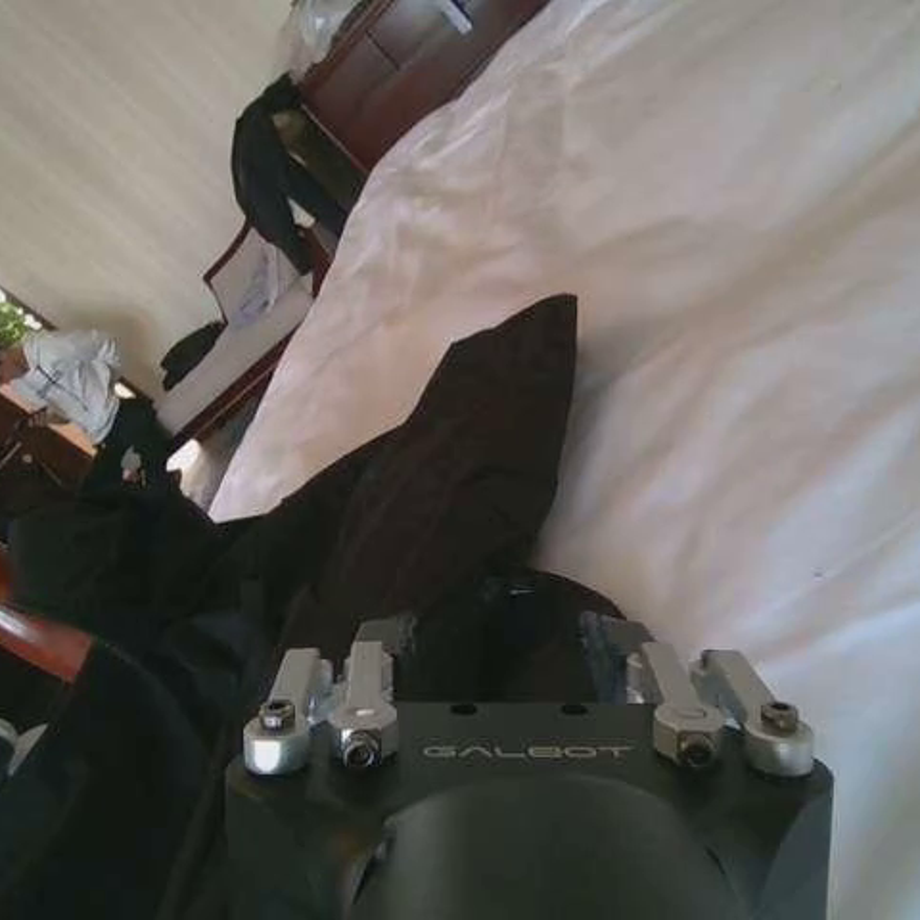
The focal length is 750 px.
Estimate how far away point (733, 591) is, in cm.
26.4
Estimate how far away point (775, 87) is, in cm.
46.9
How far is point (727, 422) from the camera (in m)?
0.319
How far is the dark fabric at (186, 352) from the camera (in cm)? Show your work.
Real span: about 39.4 cm
Opposite edges: (165, 374), (217, 323)
Apparent span = sqrt((217 - 165)^2 + (374 - 323)^2) = 73 px
Distance from the camera = focal length * real span / apparent span = 750 * 39.4 / 73 = 404.8 cm
